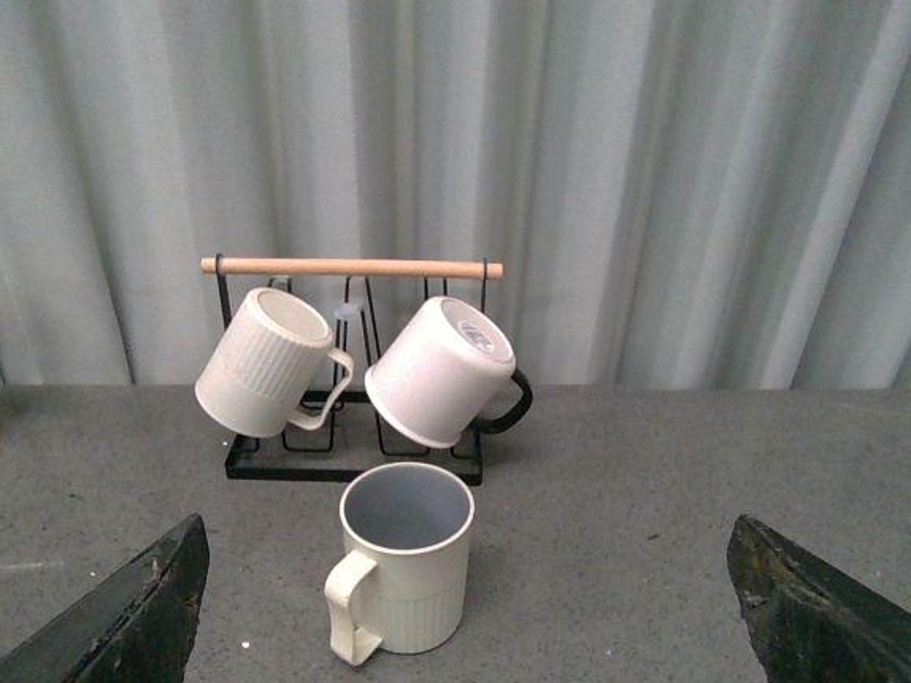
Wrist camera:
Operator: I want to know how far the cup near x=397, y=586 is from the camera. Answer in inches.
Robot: 14.5
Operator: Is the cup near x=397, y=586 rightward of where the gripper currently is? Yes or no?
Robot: no
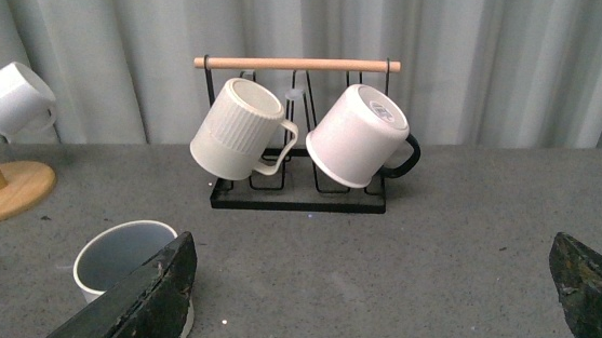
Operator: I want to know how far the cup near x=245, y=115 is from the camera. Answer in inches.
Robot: 18.4
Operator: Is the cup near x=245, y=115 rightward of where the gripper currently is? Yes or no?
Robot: no
